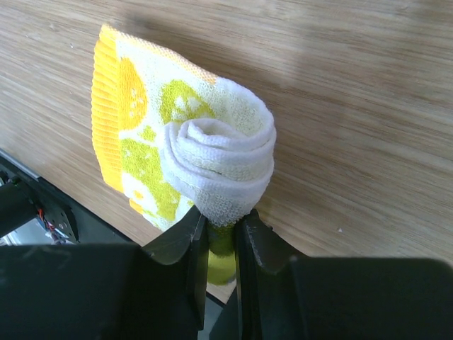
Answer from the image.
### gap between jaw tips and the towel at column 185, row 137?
It measures 2.0 in.

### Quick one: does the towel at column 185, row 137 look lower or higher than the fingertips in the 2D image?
In the 2D image, the towel at column 185, row 137 appears higher than the fingertips.

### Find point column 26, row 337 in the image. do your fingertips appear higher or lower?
In the image, the fingertips appear higher than point column 26, row 337.

